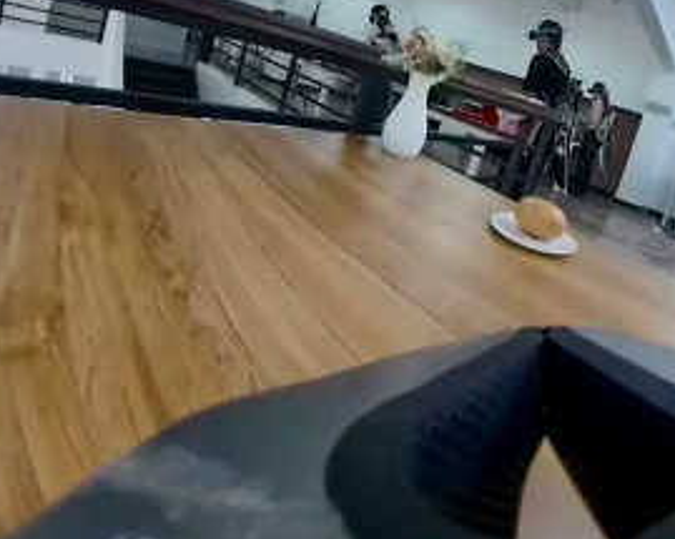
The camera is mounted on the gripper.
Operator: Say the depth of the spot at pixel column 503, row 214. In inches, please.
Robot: 24.2 inches
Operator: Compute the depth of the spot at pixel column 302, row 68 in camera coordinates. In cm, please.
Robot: 363.7 centimetres
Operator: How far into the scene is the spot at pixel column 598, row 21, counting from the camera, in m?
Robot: 3.178 metres
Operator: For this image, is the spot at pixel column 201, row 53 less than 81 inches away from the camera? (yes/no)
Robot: no
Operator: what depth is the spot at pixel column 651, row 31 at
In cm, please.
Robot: 201.0 centimetres
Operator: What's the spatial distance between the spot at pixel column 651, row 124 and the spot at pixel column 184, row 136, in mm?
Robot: 4877 millimetres
